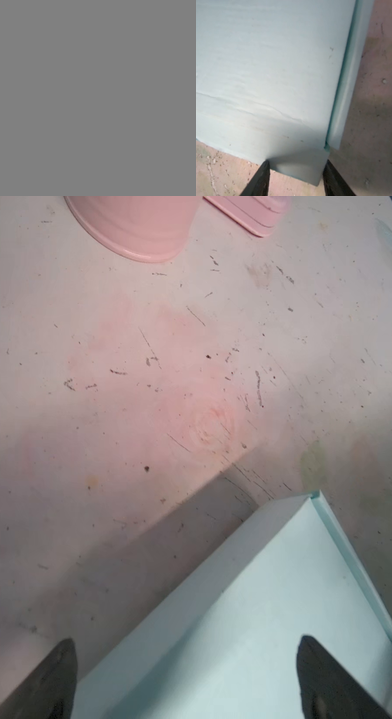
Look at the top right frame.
Prompt: Compute the distance between the fingertips and the pale blue paper box at (254, 68).
A: 31 mm B: 127 mm C: 79 mm D: 49 mm
Response: C

